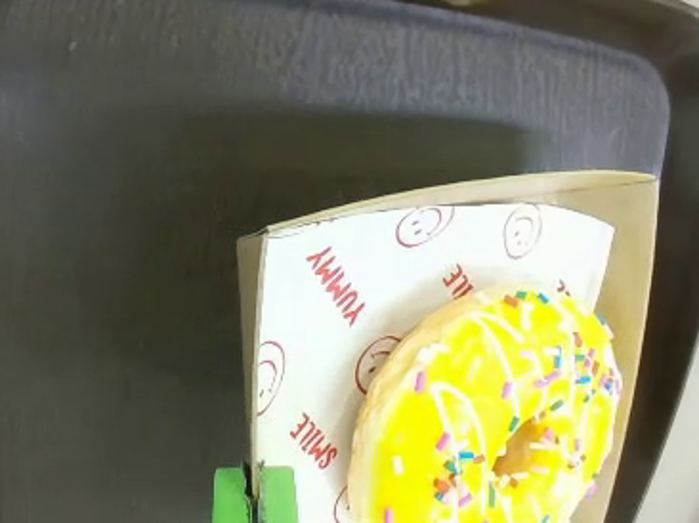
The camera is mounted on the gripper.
Q: Depth to point x=531, y=75, please.
A: 9.1 in
Q: Farther one, point x=680, y=449 or point x=696, y=134?
A: point x=680, y=449
Q: how far away is point x=111, y=338 from the camera in this shot
A: 9.0 in
Q: Along the viewing direction, how far away is point x=35, y=334?
A: 8.8 in
Q: How far is point x=52, y=483 from where the picture was taken?
A: 9.5 in
Q: Give me the range from the camera to point x=0, y=512.
A: 9.5 in
Q: Length of the straight line joining point x=35, y=334 and point x=111, y=338?
A: 1.1 in
